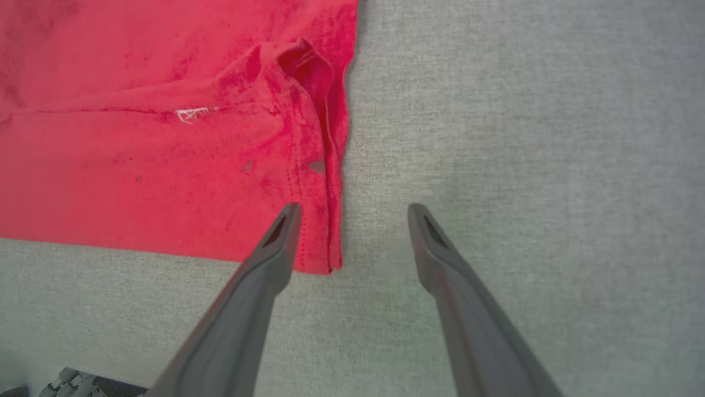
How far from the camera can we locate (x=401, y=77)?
0.445 feet

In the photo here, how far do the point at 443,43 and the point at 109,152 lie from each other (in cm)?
20.2

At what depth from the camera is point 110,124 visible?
158 millimetres

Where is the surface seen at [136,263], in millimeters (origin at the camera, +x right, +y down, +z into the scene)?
(-131, 42, 160)

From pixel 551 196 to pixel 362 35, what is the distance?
0.12 metres

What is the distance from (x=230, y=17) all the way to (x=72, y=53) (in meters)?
0.13

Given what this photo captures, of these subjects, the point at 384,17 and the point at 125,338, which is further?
the point at 125,338

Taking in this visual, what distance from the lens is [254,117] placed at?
5.52 inches

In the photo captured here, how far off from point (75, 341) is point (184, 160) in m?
0.16

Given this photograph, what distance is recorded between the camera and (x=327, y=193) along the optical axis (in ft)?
0.45

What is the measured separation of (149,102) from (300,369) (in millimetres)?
174

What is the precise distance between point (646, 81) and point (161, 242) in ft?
0.88

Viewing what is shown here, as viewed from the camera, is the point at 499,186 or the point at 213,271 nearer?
the point at 499,186

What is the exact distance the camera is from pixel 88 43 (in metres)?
0.17

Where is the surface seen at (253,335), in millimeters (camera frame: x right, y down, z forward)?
(-24, 34, 64)

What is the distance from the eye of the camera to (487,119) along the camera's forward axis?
128 mm

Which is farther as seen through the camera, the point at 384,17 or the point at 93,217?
the point at 93,217

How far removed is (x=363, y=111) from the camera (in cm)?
13.7

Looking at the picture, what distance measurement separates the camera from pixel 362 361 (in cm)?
13.8

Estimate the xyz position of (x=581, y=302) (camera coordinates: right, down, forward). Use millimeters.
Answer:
(107, 50, 121)

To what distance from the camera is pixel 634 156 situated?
0.12 metres
